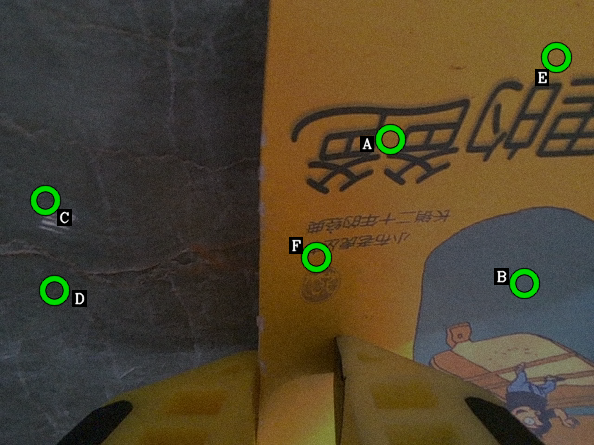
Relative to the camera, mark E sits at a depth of 70 mm.
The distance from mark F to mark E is 61 mm.
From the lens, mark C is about 76 mm away.
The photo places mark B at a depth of 96 mm.
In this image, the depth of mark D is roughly 85 mm.
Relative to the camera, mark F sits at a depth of 78 mm.
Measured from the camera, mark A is 70 mm away.
